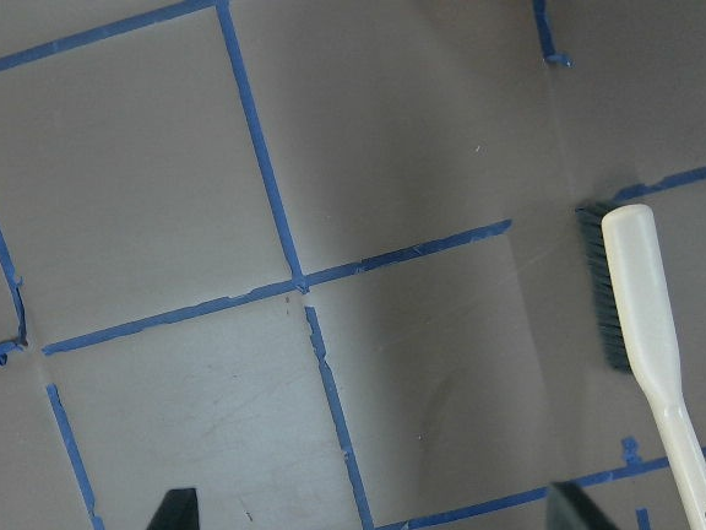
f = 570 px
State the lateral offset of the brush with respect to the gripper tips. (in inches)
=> For the brush: 8.1 in to the right.
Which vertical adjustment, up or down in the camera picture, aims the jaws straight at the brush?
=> Up, in its own frame.
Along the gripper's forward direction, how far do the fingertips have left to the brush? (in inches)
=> 10.7 in in the pointing direction.
